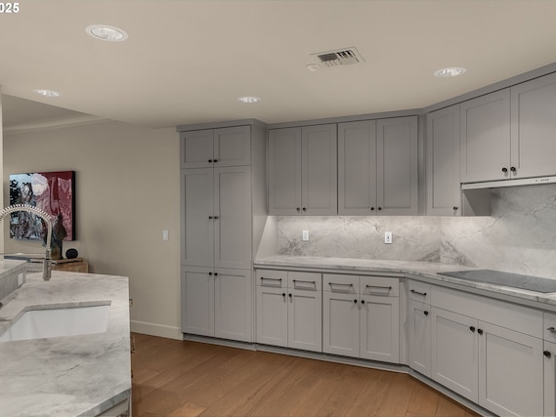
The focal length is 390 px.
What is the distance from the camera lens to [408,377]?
3.39 metres

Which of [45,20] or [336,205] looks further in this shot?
[336,205]

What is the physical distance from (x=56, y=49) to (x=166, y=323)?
10.7 ft

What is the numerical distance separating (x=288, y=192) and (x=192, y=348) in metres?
1.95

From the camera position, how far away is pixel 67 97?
3245mm

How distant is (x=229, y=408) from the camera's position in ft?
9.49

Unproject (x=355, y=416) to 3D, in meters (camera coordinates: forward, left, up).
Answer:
(2.76, -0.55, -1.47)

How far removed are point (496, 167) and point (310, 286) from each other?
193 cm

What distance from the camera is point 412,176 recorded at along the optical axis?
368cm

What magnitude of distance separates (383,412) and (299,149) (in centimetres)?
254

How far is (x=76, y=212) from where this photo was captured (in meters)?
5.29

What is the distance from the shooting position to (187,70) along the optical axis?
104 inches

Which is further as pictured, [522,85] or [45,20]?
[522,85]

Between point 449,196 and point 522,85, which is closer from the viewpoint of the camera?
point 522,85

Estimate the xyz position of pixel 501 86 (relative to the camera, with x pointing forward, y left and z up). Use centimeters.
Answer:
(283, -164, 89)

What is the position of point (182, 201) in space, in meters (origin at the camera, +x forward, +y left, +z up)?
(4.45, 1.08, 0.08)

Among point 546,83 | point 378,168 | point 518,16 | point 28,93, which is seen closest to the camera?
point 518,16

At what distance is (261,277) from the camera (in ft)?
13.3

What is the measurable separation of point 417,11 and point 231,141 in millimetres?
2619

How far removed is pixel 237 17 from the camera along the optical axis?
1904 millimetres

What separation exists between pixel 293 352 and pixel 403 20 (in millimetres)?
3145

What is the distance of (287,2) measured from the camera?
1765 millimetres

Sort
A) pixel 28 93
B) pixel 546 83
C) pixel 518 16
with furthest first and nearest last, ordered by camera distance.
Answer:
pixel 28 93
pixel 546 83
pixel 518 16
